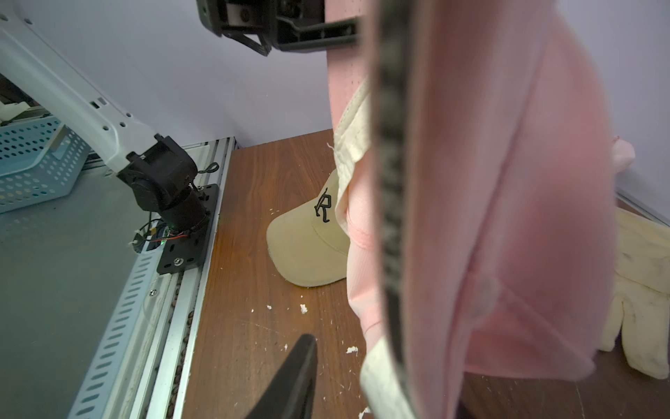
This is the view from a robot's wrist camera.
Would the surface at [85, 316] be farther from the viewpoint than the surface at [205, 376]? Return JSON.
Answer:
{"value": true}
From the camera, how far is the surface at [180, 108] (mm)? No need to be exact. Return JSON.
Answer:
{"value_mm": 609}
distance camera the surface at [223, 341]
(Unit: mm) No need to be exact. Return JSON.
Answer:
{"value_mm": 309}
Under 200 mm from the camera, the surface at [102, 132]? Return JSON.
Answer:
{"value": false}
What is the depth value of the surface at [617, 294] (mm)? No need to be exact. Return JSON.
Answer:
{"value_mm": 294}
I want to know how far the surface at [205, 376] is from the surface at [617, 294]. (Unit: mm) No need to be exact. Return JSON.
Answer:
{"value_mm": 521}
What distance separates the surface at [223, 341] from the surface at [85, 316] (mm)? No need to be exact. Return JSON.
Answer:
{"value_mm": 237}
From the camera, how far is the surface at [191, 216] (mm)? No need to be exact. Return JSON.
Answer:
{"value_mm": 419}
